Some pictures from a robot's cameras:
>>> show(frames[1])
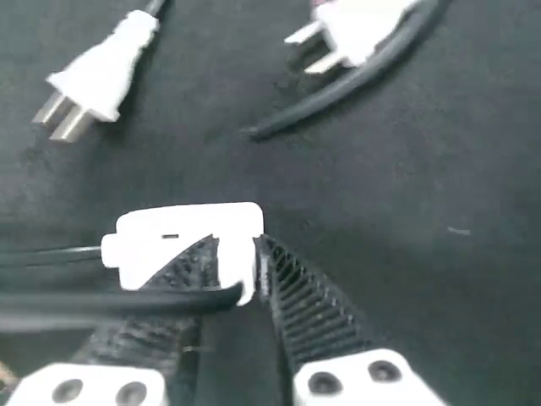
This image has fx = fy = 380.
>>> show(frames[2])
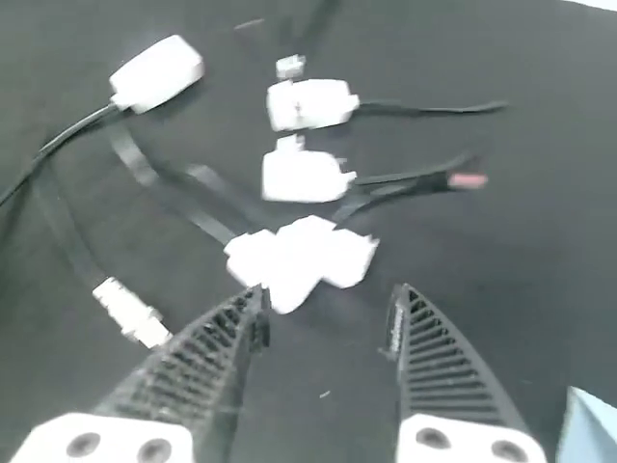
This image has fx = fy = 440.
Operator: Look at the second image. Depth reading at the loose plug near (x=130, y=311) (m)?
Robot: 0.266 metres
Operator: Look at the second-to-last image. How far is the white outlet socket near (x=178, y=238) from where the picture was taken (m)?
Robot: 0.132 metres
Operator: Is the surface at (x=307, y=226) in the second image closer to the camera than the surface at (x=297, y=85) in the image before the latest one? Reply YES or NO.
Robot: NO
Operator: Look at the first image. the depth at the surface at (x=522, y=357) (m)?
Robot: 0.139 metres
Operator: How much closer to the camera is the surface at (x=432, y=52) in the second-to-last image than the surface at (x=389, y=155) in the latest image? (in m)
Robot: 0.186 metres
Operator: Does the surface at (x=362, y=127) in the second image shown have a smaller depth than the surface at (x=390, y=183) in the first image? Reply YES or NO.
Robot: NO
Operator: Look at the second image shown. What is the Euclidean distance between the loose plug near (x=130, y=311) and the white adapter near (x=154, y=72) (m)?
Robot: 0.159 metres
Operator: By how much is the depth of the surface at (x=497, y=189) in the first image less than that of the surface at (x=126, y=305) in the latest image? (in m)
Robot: 0.130 metres
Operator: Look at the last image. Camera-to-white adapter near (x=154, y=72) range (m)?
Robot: 0.299 metres
